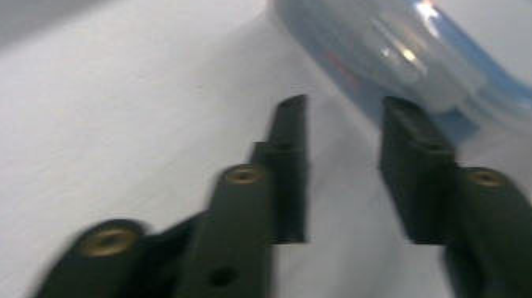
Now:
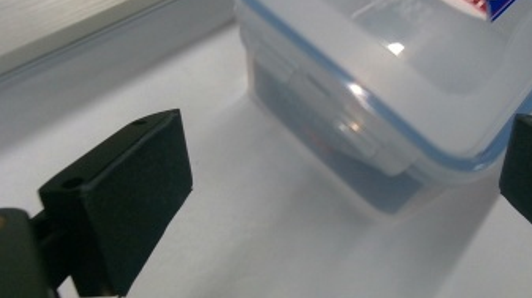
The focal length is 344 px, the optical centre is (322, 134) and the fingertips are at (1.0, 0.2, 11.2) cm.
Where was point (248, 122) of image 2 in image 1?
[264, 45]
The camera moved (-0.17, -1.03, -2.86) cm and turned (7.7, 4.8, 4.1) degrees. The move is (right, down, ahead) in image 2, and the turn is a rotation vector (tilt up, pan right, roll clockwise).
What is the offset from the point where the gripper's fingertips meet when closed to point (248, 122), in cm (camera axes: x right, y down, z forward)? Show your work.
Match in image 1: (264, 45)
Lens distortion: small
Corrected for the turn = (264, 45) rotated by (-7.7, -4.8, -4.1) degrees = (231, 97)
Disparity in y = 97 - 122 = -25 px
Pixels from centre = 97 - 134 = -37 px
Depth = (focal length × move down - pixels from centre × move ahead) / disparity = (344 × (-1.03) - (-37) × (-2.86)) / (-25) = (-354.32 - 105.82) / (-25) = -460.14 / (-25) = 18.4 cm
Right of the camera = (x - centre x) × depth / focal length = (248 - 322) × 18.4 / 344 = -4.0 cm
Down from the camera = (y - centre y) × depth / focal length = (122 - 134) × 18.4 / 344 = -0.6 cm
From the fingertips = (right, down, depth) - fingertips = (-4.0, -0.6, 18.4) - (1.0, 0.2, 11.2) = (-5.0, -0.8, 7.2) cm
Between the fingers? no
